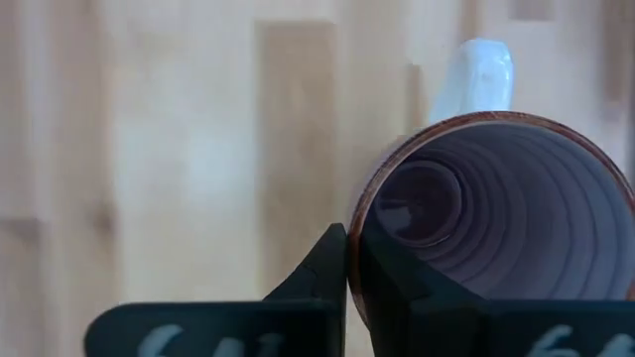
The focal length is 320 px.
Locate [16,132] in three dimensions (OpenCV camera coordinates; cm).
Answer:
(-18.2, -3.0, 19.1)

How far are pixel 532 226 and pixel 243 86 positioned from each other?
16.1 cm

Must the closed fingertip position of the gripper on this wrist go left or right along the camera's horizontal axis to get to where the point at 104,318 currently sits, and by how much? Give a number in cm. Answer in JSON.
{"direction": "left", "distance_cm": 3.4}

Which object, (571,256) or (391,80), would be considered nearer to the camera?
(571,256)

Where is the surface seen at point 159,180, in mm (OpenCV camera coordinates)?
(-98, -1, 194)

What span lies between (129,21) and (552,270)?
0.24 m

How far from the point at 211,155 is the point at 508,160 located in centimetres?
15.5

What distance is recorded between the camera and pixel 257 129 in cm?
19.2

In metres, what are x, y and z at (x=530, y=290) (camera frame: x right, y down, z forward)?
(0.077, 0.040, 0.117)

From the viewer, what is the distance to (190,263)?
199mm

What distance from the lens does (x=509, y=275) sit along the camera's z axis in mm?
124

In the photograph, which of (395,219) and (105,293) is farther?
(105,293)

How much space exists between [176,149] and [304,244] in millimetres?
96

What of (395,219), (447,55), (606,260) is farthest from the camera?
(447,55)

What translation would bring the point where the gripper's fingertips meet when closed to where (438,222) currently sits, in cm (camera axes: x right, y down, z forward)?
(4.6, 0.0, 4.3)

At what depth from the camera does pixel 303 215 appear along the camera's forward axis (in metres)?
0.20

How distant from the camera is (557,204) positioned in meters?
0.11

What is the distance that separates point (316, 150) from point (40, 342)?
21.3cm

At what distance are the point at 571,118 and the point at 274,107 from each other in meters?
0.18

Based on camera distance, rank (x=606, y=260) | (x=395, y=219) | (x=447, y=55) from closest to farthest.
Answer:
(x=606, y=260), (x=395, y=219), (x=447, y=55)

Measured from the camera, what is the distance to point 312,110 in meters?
0.19

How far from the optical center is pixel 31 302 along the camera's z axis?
0.656 ft

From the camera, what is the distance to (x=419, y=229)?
15.4 centimetres

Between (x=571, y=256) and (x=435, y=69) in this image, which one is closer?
(x=571, y=256)

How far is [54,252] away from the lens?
19.7 cm

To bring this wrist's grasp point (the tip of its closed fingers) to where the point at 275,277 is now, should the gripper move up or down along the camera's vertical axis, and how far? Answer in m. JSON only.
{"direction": "down", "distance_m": 0.040}

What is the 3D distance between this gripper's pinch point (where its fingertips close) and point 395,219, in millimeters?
51
